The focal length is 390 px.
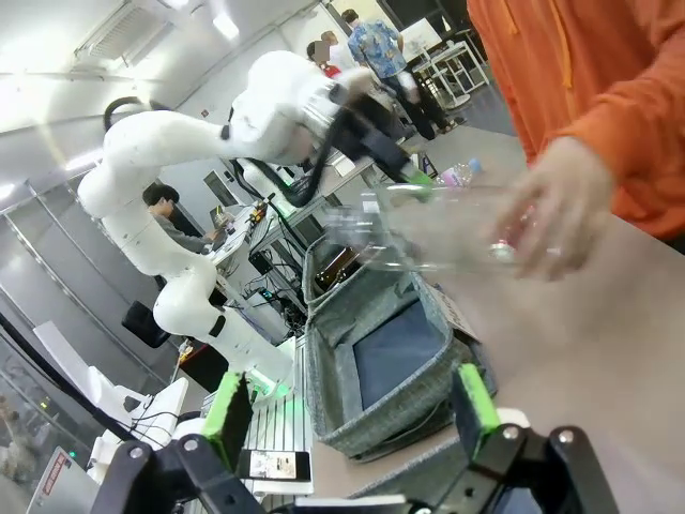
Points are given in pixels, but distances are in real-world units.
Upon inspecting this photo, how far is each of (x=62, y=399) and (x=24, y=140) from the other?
236.9 centimetres

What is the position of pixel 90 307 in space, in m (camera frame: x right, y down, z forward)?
(-2.634, 0.419, 3.409)

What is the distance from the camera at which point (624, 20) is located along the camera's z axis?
36.6 centimetres

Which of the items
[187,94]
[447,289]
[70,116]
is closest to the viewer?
[447,289]

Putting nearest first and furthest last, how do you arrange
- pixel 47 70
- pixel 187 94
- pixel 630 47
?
1. pixel 630 47
2. pixel 47 70
3. pixel 187 94

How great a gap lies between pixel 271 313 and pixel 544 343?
228.6 centimetres

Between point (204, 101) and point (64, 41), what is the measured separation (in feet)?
10.57

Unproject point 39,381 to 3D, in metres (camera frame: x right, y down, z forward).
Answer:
(-2.586, 0.970, 2.448)

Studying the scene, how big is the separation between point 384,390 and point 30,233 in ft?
13.13

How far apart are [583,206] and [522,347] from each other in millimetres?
229

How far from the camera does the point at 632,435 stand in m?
0.28

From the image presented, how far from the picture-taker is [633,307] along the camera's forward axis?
1.235 ft

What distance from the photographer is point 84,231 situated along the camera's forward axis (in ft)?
12.16

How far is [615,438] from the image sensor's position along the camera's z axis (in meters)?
0.29

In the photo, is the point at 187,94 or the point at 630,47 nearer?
the point at 630,47

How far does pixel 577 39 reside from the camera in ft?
1.42

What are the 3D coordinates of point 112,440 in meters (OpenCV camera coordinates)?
(-0.810, 0.608, 1.091)

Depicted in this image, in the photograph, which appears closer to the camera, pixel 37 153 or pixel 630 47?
pixel 630 47

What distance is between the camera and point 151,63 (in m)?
3.26

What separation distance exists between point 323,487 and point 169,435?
0.65 meters

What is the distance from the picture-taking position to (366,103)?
0.50m

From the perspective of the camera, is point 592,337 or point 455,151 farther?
point 455,151

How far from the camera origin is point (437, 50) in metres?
4.51
